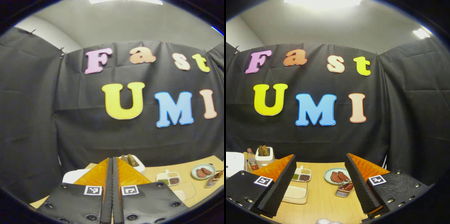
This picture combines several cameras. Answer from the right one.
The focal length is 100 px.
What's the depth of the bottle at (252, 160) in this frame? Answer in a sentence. It's 36.3 centimeters away.
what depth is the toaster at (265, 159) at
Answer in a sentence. I'd estimate 40.9 centimeters.
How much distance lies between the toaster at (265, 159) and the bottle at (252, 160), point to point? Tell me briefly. Around 10.0 centimeters, point to point.
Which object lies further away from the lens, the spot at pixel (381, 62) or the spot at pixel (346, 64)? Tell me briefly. Looks like the spot at pixel (381, 62).
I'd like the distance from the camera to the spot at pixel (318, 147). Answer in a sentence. I'd estimate 80.0 centimeters.
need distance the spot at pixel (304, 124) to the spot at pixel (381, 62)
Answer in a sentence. They're about 125.7 centimeters apart.
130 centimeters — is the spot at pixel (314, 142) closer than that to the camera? Yes.
